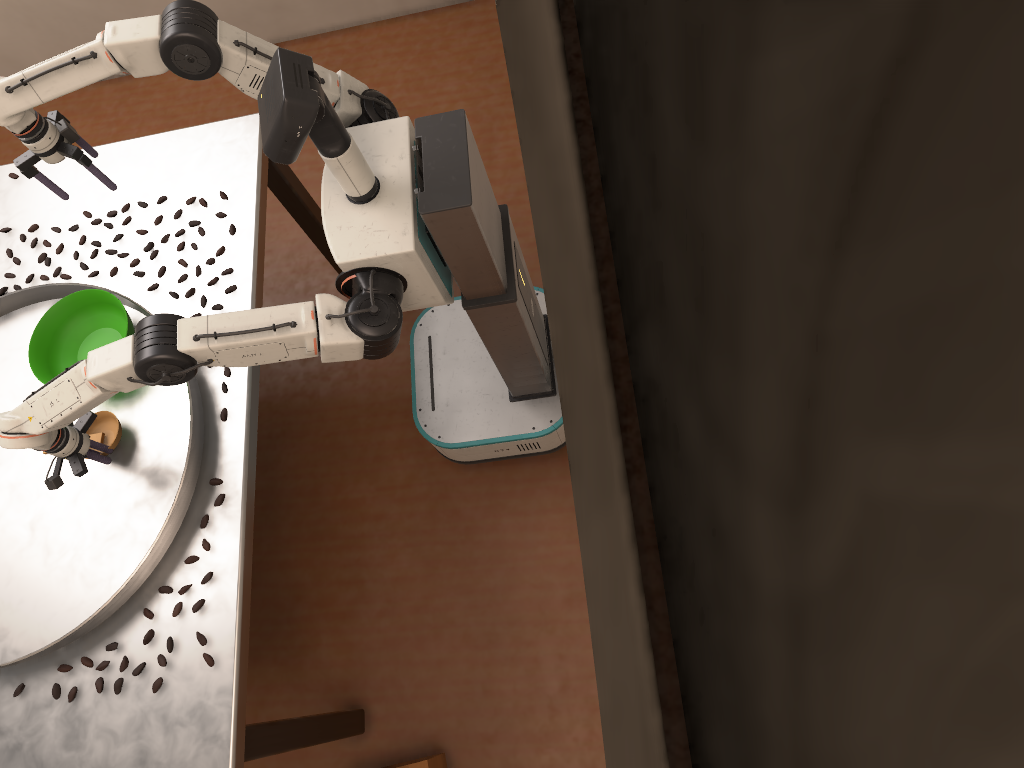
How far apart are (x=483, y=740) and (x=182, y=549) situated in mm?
1047

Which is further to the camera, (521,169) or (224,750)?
(521,169)

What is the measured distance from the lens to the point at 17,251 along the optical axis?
6.694 ft

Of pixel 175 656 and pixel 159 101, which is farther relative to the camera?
pixel 159 101

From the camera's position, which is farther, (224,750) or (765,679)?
(224,750)

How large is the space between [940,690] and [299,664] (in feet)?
7.939

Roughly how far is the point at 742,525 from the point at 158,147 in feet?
6.999

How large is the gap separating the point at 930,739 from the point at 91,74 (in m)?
1.590

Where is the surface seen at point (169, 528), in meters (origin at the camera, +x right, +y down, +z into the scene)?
(-0.742, 0.313, 1.622)

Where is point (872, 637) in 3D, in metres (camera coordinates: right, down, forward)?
(0.097, 0.068, 0.202)

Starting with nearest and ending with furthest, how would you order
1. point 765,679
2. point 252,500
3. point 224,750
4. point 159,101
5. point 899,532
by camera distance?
point 899,532 → point 765,679 → point 224,750 → point 252,500 → point 159,101

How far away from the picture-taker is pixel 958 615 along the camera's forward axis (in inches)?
5.67

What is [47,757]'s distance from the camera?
154.2 centimetres

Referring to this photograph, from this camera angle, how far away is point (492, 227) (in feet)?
5.061

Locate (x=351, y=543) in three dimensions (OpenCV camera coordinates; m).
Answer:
(-0.519, 0.516, 2.421)

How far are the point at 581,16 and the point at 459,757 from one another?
7.096ft

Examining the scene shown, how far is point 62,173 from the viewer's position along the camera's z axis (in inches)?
83.16

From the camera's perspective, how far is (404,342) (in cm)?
264.3

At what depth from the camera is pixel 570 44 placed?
9.766 feet

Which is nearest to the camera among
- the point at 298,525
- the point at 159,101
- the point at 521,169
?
the point at 298,525

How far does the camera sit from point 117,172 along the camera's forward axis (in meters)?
2.076

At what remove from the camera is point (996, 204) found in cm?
10.9

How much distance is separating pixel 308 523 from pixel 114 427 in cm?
83.5
